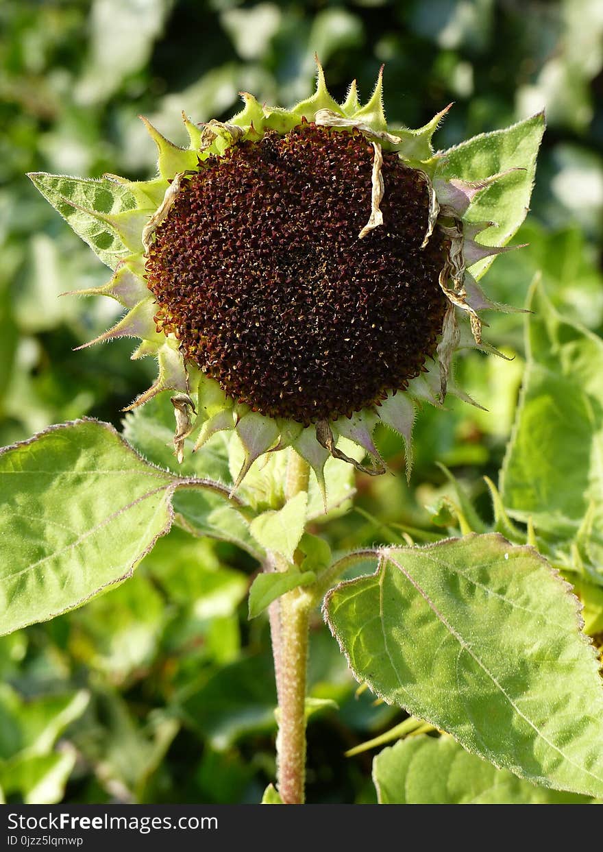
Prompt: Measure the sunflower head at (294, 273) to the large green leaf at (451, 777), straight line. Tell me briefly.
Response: Roughly 22.2 cm.

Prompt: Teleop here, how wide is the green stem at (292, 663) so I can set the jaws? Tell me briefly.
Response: Looks like 1.1 cm.

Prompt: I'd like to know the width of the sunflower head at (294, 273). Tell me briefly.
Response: About 15.9 cm.

